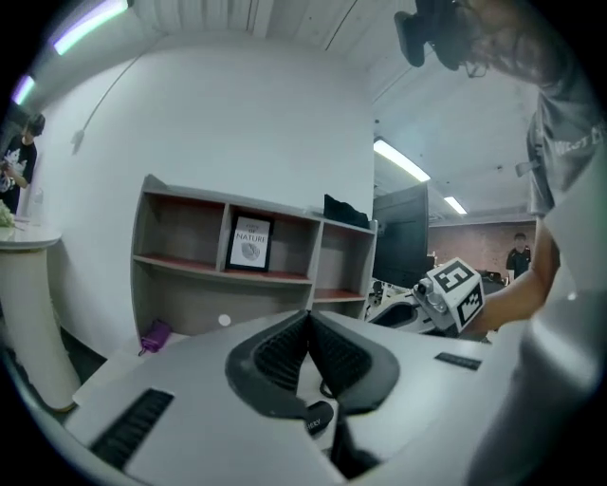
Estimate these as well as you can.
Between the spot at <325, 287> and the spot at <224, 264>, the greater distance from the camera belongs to the spot at <325, 287>.
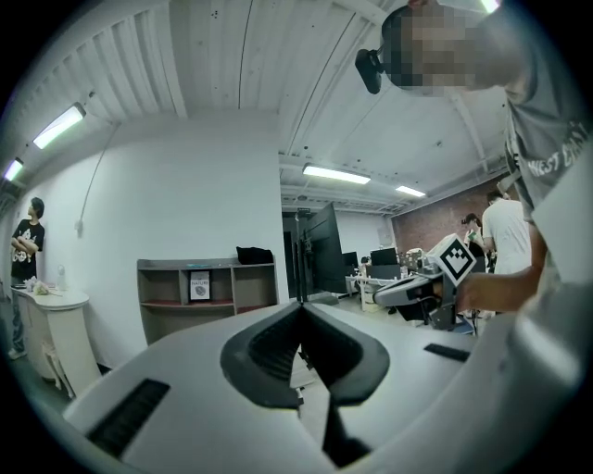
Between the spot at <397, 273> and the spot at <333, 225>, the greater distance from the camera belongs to the spot at <397, 273>.
